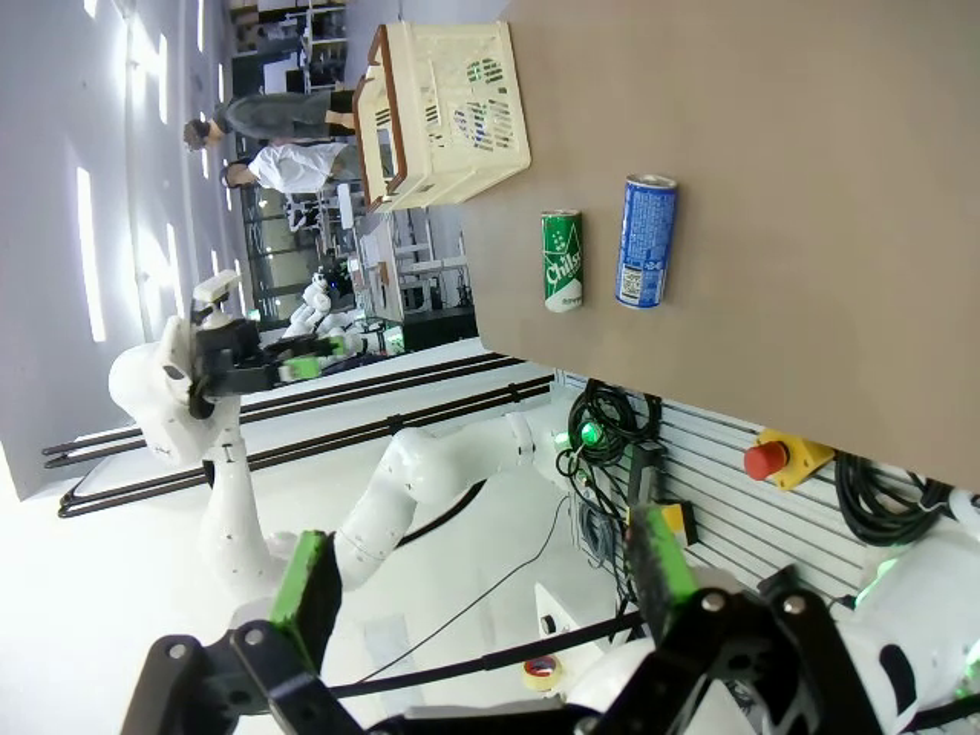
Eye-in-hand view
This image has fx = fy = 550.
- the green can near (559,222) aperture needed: 1.9 in
